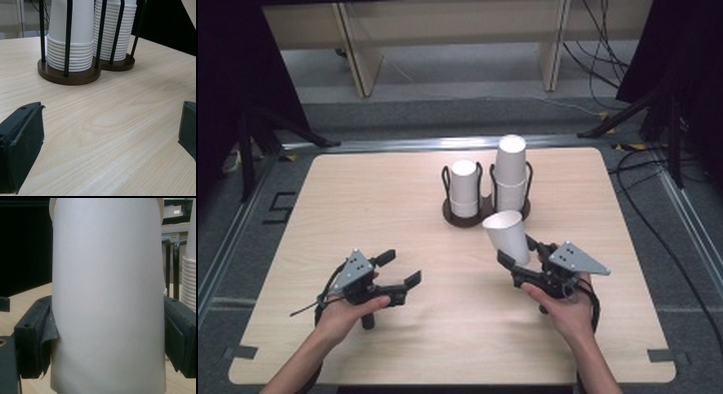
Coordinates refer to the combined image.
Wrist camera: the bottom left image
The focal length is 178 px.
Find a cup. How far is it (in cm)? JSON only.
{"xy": [108, 296], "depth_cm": 6.8}
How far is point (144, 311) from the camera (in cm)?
7.1
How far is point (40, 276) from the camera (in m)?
1.408
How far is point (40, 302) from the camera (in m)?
0.088
